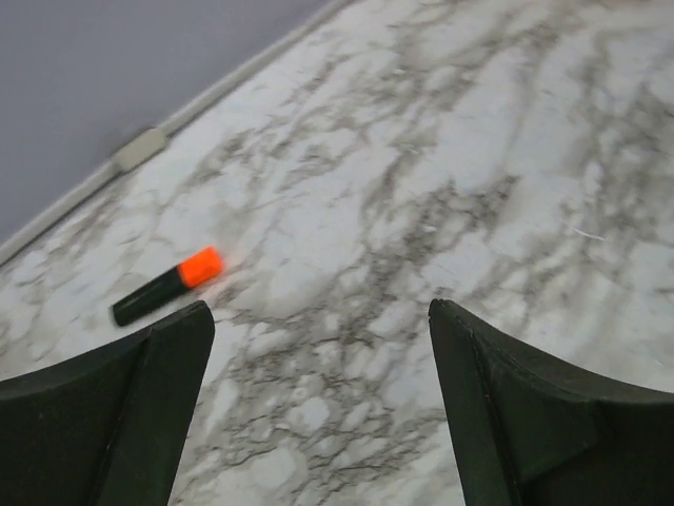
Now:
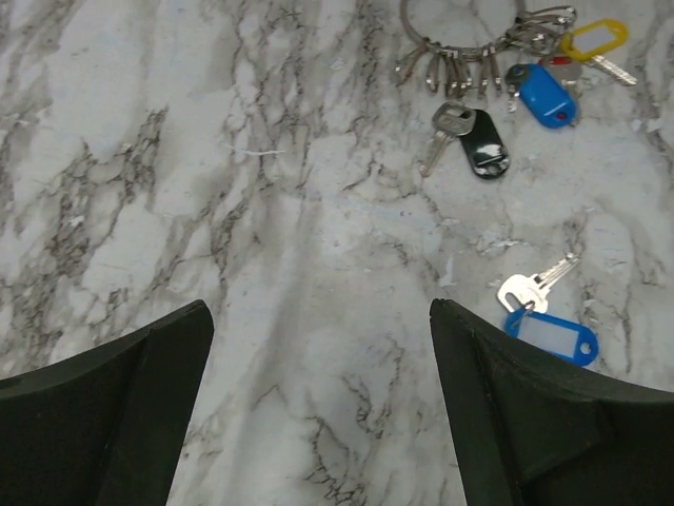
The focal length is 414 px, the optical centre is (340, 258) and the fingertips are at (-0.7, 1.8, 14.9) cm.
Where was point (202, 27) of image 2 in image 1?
[566, 127]
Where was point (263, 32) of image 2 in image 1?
[618, 144]
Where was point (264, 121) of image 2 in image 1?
[599, 213]
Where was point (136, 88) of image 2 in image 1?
[501, 154]
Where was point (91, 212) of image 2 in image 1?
[441, 227]
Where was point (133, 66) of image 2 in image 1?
[503, 139]
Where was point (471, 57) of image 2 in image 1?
out of view
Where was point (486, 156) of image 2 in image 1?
out of view
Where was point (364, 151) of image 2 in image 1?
out of view
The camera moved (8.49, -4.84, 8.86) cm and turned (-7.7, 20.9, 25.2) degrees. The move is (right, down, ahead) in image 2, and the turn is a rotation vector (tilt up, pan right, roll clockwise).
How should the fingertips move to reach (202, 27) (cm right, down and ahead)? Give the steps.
In image 1: (566, 127)
Lens distortion: small
Without the rotation = (566, 127) rotated by (7.7, -20.9, -25.2) degrees = (325, 29)
Shift in x = 325 − 202 = 123 px
Pixels from centre = 325 − 340 = -15 px
Depth = (focal length × move right − pixels from centre × move ahead) / shift = (414 × 8.49 − (-15) × 8.86) / 123 = (3514.86 − (-132.9)) / 123 = 3647.76 / 123 = 29.7 cm
Right of the camera ≈ -10.0 cm
Down from the camera ≈ -16.8 cm
From the fingertips = (right, down, depth) − fingertips = (-10.0, -16.8, 29.7) − (-0.7, 1.8, 14.9) = (-9.3, -18.6, 14.8) cm
Between the fingers? no
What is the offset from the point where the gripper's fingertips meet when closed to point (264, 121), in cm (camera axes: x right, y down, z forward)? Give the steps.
In image 1: (599, 213)
Lens distortion: small
Without the rotation = (599, 213) rotated by (7.7, -20.9, -25.2) degrees = (382, 100)
Shift in x = 382 − 264 = 118 px
Pixels from centre = 382 − 340 = 42 px
Depth = (focal length × move right − pixels from centre × move ahead) / shift = (414 × 8.49 − 42 × 8.86) / 118 = (3514.86 − 372.12) / 118 = 3142.74 / 118 = 26.6 cm
Right of the camera = (x − centre x) × depth / focal length = (264 − 340) × 26.6 / 414 = -4.9 cm
Down from the camera = (y − centre y) × depth / focal length = (121 − 258) × 26.6 / 414 = -8.8 cm
From the fingertips = (right, down, depth) − fingertips = (-4.9, -8.8, 26.6) − (-0.7, 1.8, 14.9) = (-4.2, -10.6, 11.7) cm
Between the fingers? no
